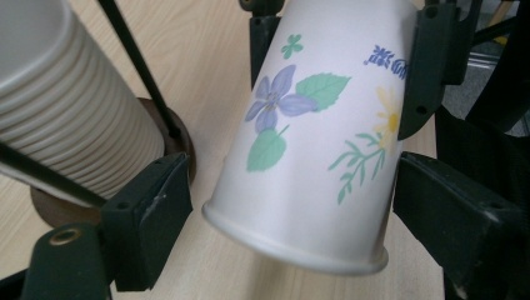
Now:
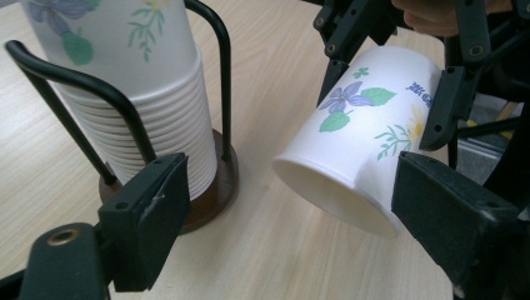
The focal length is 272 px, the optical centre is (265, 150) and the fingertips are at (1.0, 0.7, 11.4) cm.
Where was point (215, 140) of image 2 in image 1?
[149, 112]
